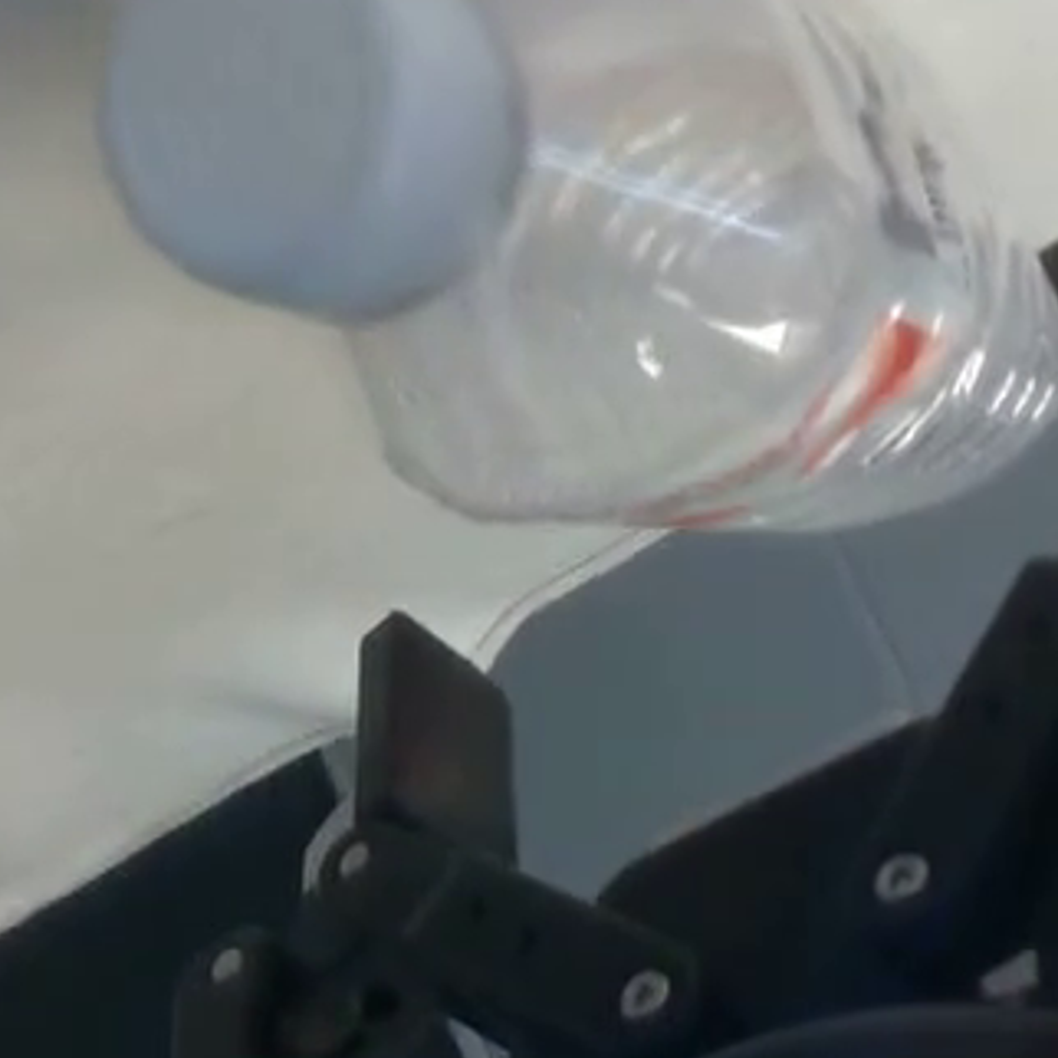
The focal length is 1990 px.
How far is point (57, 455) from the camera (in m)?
0.311
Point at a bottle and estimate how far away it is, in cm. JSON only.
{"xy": [658, 254], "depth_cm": 19.9}
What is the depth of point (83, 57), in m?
0.205
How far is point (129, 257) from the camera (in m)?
0.256
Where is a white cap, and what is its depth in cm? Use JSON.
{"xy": [313, 129], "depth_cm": 16.1}
